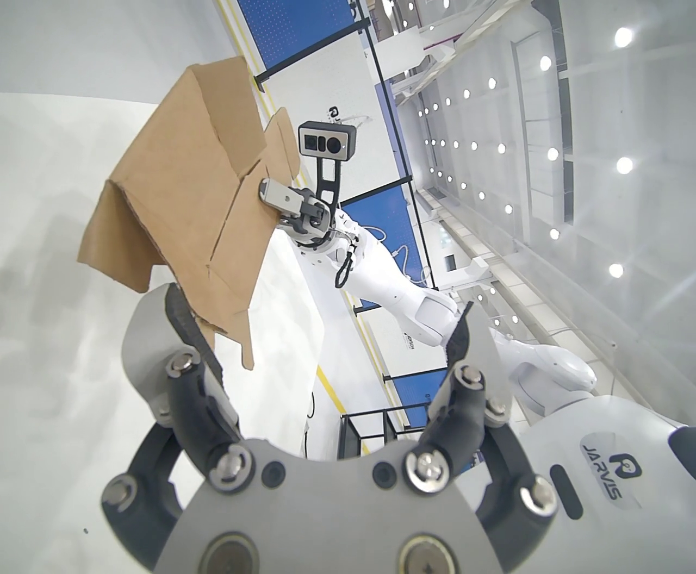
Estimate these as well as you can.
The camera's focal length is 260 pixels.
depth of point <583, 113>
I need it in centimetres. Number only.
299

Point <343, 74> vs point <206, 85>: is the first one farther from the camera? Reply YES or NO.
YES.

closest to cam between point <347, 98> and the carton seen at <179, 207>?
carton seen at <179, 207>

